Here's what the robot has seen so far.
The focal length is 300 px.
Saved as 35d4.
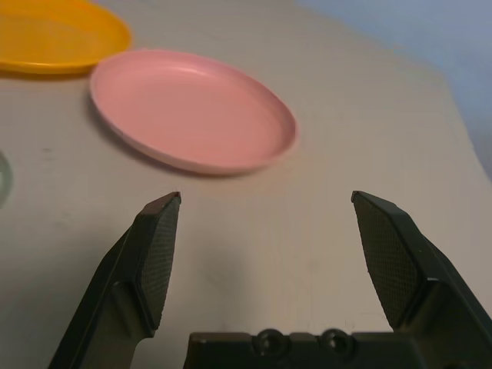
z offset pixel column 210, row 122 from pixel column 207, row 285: 11 centimeters.
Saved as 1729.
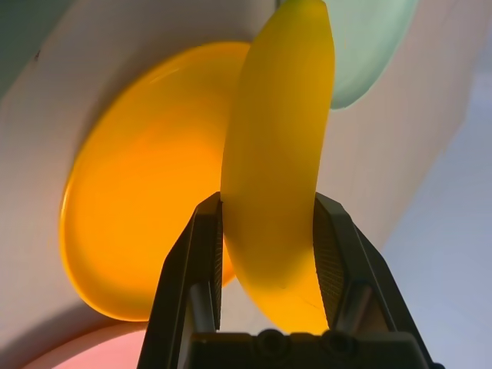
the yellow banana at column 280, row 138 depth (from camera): 10 centimeters.
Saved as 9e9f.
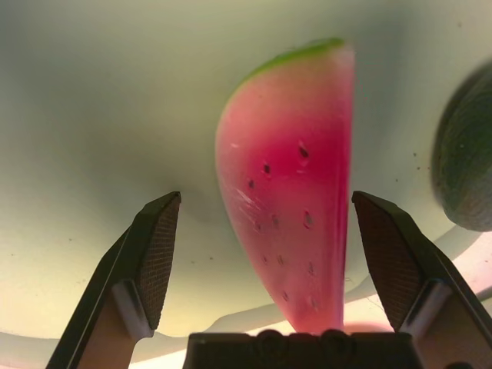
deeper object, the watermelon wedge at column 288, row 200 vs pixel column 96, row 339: The watermelon wedge at column 288, row 200.
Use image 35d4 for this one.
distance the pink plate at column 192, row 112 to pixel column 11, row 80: 16 centimeters.
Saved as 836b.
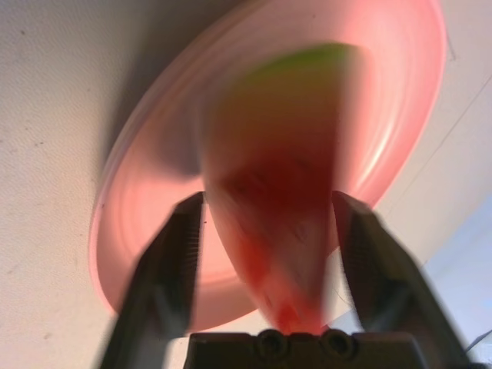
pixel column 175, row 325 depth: 8 centimeters.
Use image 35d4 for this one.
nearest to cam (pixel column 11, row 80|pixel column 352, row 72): Pixel column 11, row 80.
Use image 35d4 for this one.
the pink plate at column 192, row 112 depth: 31 centimeters.
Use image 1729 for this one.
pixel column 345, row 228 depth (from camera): 10 centimeters.
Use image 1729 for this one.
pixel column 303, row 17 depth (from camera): 10 centimeters.
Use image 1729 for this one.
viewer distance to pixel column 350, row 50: 29 centimeters.
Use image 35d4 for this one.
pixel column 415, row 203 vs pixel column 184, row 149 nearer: Pixel column 184, row 149.
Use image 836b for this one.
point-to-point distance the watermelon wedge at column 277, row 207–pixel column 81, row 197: 8 centimeters.
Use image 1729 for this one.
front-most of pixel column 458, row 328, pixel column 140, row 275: Pixel column 140, row 275.
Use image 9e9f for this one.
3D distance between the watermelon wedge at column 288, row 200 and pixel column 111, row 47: 9 centimeters.
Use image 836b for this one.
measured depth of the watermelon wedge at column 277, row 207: 11 centimeters.
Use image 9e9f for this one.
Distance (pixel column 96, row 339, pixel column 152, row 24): 10 centimeters.
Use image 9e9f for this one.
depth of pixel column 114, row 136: 12 centimeters.
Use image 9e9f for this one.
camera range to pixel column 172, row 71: 11 centimeters.
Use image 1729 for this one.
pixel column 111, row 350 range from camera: 21 centimeters.
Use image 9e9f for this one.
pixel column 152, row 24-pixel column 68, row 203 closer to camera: Pixel column 152, row 24.
